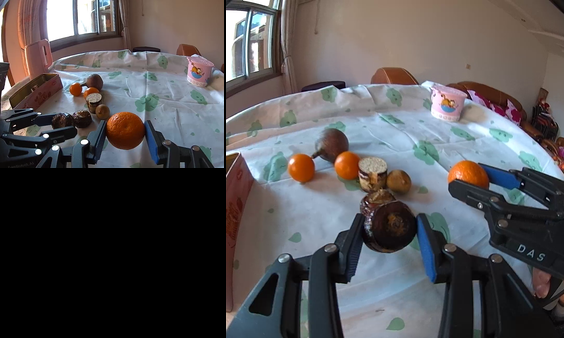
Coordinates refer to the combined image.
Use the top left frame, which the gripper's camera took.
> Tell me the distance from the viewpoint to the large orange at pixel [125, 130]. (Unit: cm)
about 9.9 centimeters
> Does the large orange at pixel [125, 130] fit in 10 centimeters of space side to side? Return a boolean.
true
